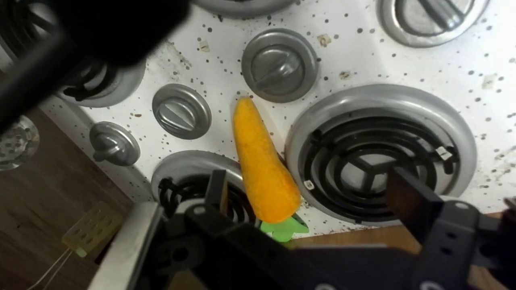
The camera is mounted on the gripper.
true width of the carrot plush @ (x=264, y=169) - 3 centimeters.
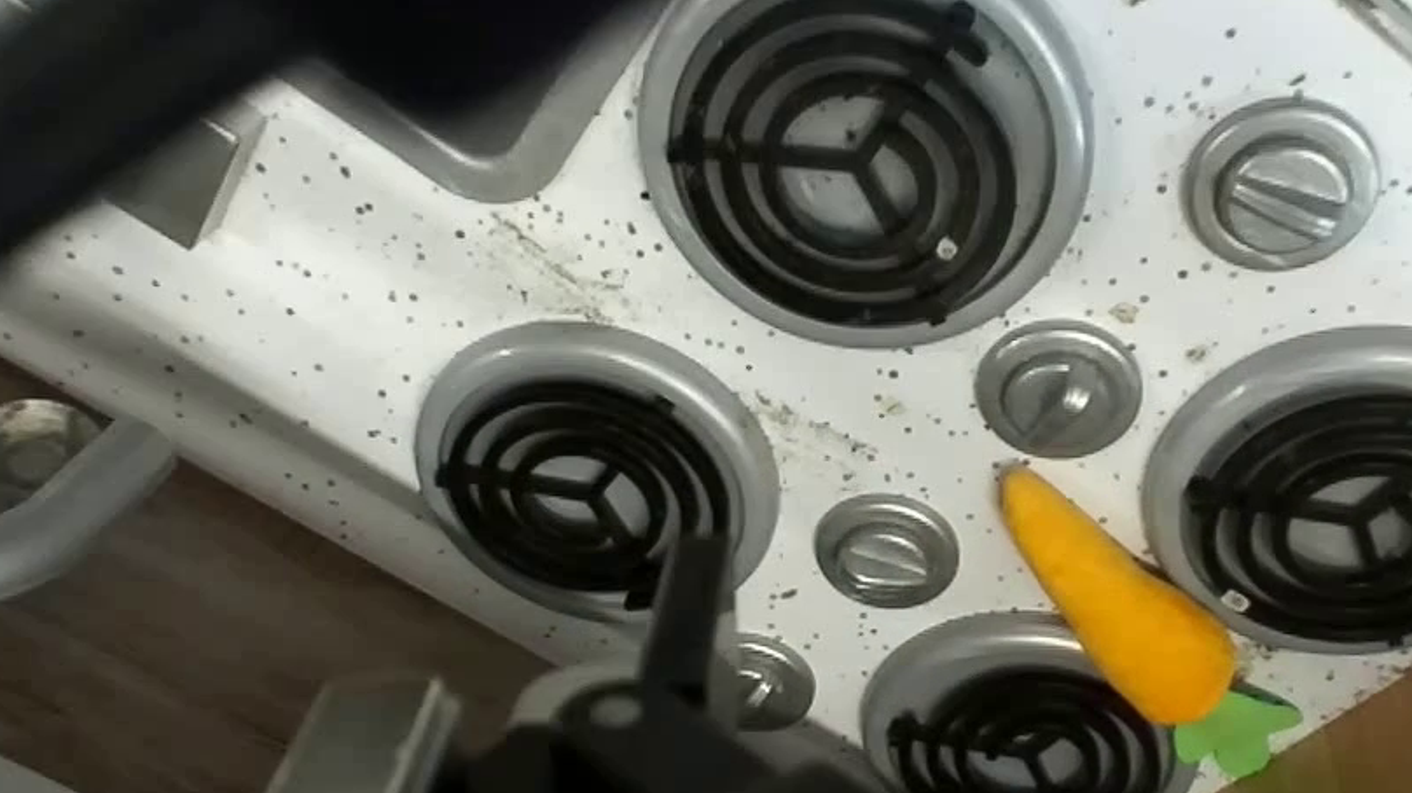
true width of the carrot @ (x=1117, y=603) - 4 centimeters.
